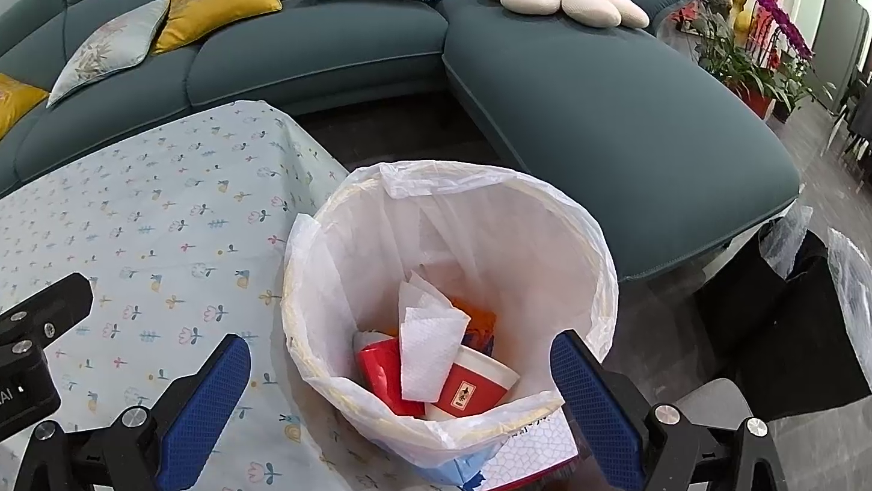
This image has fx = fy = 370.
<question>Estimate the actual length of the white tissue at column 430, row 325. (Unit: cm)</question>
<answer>11.7 centimeters.</answer>
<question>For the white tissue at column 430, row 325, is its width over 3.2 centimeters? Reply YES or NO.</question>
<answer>YES.</answer>
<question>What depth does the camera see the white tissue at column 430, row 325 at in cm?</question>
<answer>34.9 centimeters.</answer>
